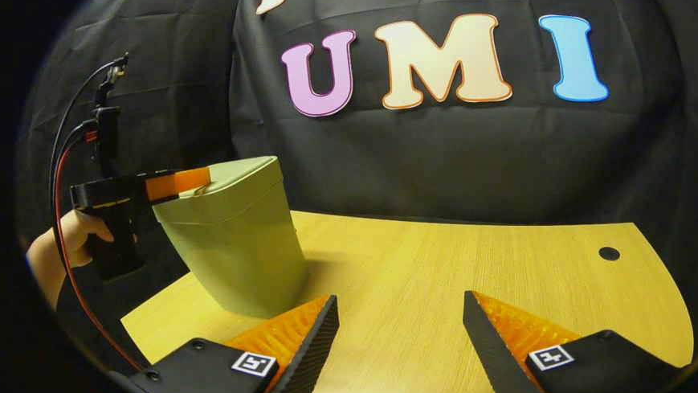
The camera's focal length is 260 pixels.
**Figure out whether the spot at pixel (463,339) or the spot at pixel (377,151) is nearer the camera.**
the spot at pixel (463,339)

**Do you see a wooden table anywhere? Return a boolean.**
true

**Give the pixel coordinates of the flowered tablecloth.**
The camera can't see the flowered tablecloth from here.

